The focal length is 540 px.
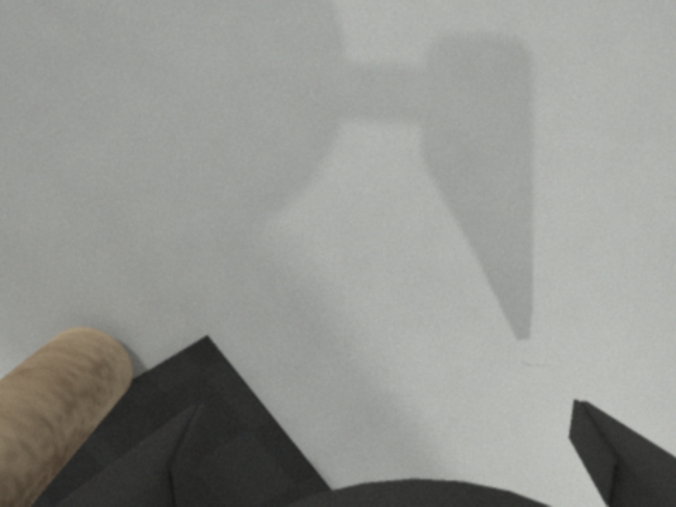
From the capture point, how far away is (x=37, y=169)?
0.171 metres

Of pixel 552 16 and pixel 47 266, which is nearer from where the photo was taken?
pixel 552 16

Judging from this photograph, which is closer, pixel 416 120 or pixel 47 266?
pixel 416 120

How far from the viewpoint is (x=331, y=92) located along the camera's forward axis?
155 millimetres

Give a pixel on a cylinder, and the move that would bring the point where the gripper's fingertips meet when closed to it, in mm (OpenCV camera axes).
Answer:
(27, 423), offset (-93, -7, -16)

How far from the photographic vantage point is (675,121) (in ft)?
0.484

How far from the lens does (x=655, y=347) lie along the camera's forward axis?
0.557 ft

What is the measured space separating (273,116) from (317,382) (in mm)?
89

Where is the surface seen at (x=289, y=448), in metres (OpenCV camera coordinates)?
(-0.017, 0.069, 0.193)

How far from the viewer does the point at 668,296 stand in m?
0.164

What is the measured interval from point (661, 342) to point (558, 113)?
83 mm

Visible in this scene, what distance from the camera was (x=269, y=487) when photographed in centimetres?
19.9

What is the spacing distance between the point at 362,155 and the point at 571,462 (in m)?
0.130

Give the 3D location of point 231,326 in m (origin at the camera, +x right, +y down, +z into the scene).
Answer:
(-0.035, 0.024, 0.182)

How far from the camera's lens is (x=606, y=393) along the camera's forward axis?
177 millimetres

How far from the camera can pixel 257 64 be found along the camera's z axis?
0.506 ft

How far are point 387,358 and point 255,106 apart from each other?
0.090m
